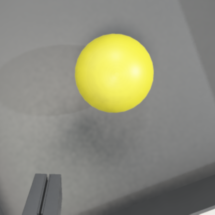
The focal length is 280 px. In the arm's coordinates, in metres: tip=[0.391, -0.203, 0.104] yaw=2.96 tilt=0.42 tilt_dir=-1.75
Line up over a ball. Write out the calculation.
Ball: pixel (113, 73)
Spot straight below the gripper: (68, 135)
Offset right in the picture ≈ 0.033 m
Offset up in the picture ≈ 0.055 m
Picture right, in the arm's axes = (cos(yaw), sin(yaw)) = (cos(2.96), sin(2.96)) = (-0.984, 0.181)
Picture up, in the arm's axes = (-sin(yaw), cos(yaw)) = (-0.181, -0.984)
Move = offset right × picture right + offset up × picture up = 0.033 × (-0.984, 0.181) + 0.055 × (-0.181, -0.984) = (-0.042, -0.048) m
Target = tip + move = (0.391, -0.203) + (-0.042, -0.048) = (0.349, -0.251) m
Length of the move = √((-0.042)² + (-0.048)²) = 0.064 m
Lined up to begin with (within 0.02 m)? 0.064 ≥ 0.02, so no
